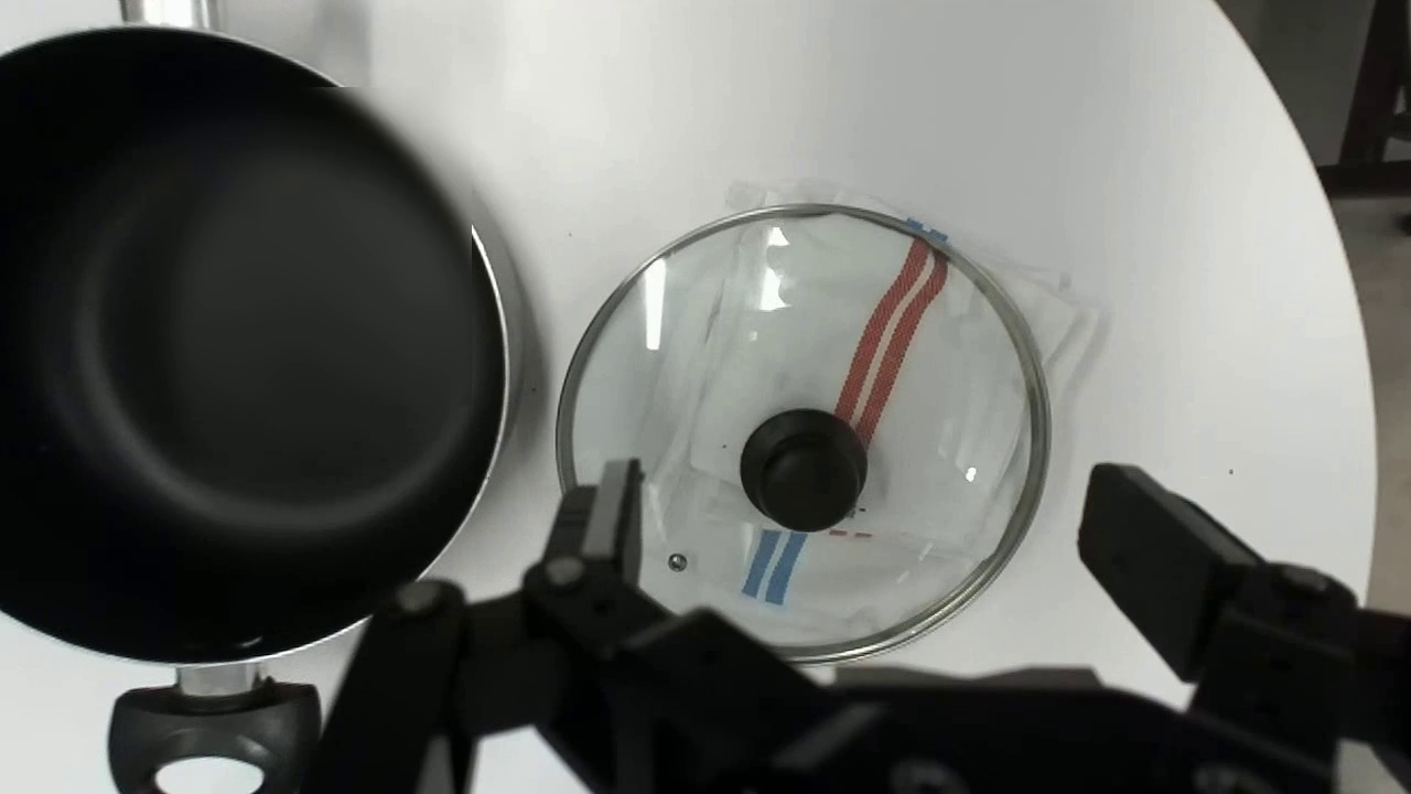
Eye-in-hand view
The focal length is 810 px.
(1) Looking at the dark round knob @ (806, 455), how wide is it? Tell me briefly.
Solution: Somewhere near 6.0 cm.
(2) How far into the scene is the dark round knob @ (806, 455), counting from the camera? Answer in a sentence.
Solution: Its depth is about 38.4 cm.
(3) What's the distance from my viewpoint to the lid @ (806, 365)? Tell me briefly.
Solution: 40.9 cm, roughly.
